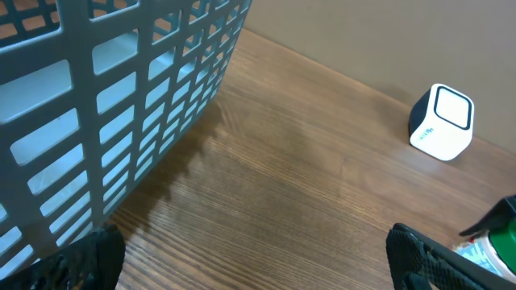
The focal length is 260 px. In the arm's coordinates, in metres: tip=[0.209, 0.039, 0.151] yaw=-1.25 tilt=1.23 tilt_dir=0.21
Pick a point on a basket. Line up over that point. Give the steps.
Basket: pixel (99, 84)
Where the gripper would land: below the picture
Gap right in the picture: about -0.073 m
Gap up in the picture: about 0.051 m
Picture right, in the arm's axes = (cos(yaw), sin(yaw)) = (cos(-1.25), sin(-1.25)) = (0.315, -0.949)
Picture up, in the arm's axes = (-sin(yaw), cos(yaw)) = (0.949, 0.315)
Move = gap right * picture right + gap up * picture up = -0.073 * (0.315, -0.949) + 0.051 * (0.949, 0.315) = (0.025, 0.085) m
Goal = tip + move = (0.209, 0.039) + (0.025, 0.085) = (0.234, 0.124) m
Distance to move = sqrt(0.025^2 + 0.085^2) = 0.089 m
Lined up before the move (within 0.02 m)? 0.089 >= 0.02, so no
